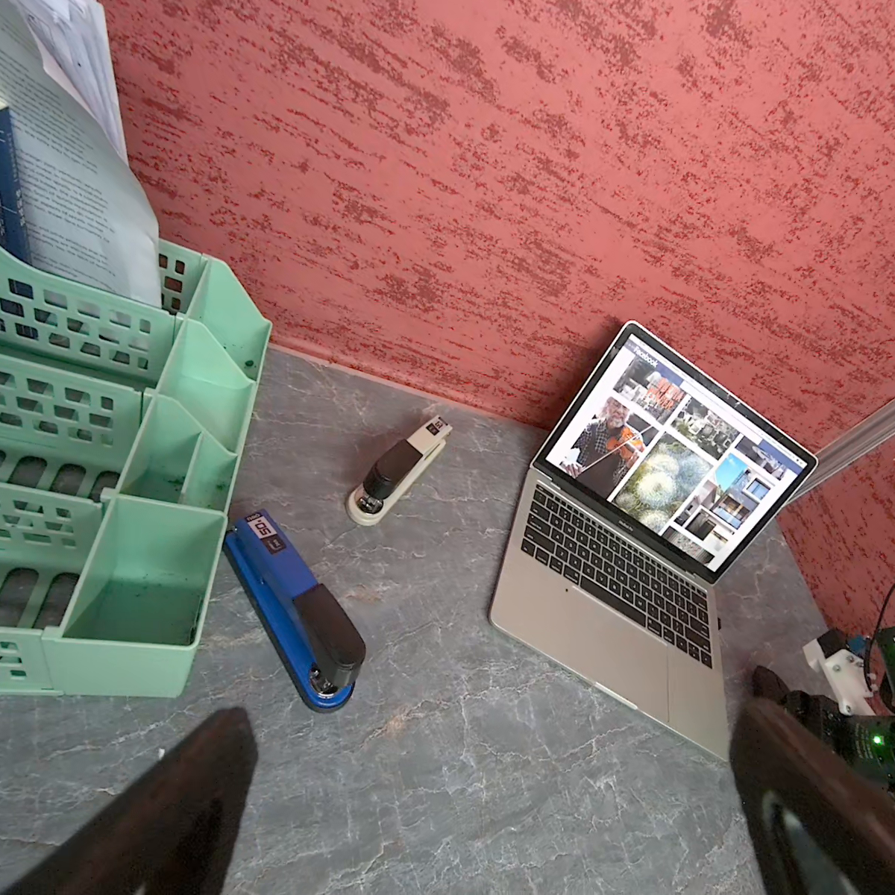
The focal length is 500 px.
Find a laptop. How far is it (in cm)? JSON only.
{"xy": [660, 476], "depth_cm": 64.2}
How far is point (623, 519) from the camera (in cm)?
66.2
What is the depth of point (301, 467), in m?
0.484
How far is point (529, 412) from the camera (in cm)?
71.8
